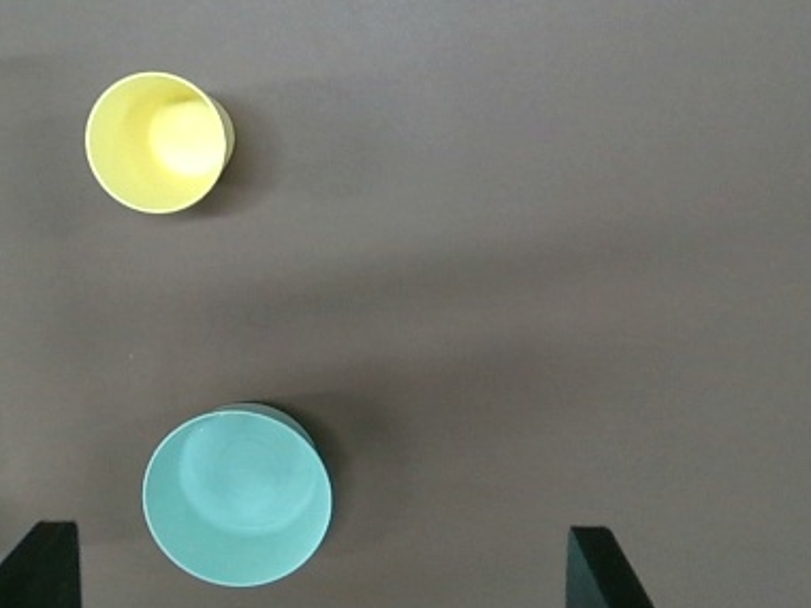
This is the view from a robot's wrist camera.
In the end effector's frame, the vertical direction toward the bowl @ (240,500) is down.
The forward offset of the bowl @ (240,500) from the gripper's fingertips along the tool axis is 37.8cm.
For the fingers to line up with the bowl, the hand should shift 8.4cm to the left.
